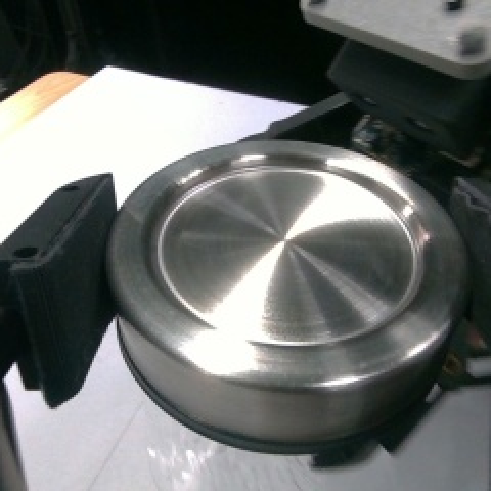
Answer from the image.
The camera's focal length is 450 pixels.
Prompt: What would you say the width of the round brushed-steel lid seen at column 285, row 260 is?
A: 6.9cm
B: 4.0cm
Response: A

